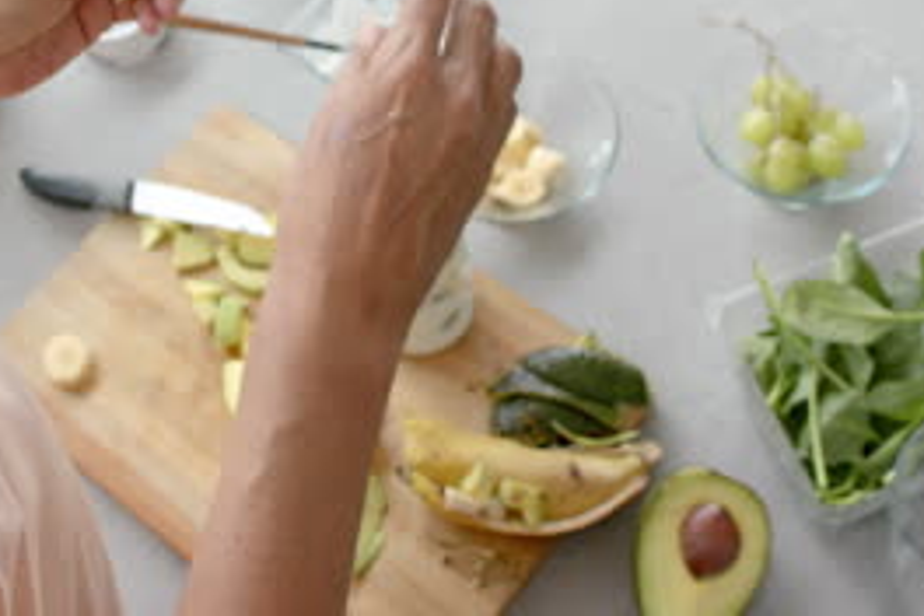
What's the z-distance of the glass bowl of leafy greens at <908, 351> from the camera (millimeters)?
856 mm, roughly.
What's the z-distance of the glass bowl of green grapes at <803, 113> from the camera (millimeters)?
918 mm, roughly.
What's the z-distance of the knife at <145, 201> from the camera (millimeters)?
984 mm, roughly.
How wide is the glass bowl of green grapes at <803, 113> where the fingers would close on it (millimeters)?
101 mm wide.
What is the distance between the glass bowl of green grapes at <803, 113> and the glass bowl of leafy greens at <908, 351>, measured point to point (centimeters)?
Looks like 12.5 cm.
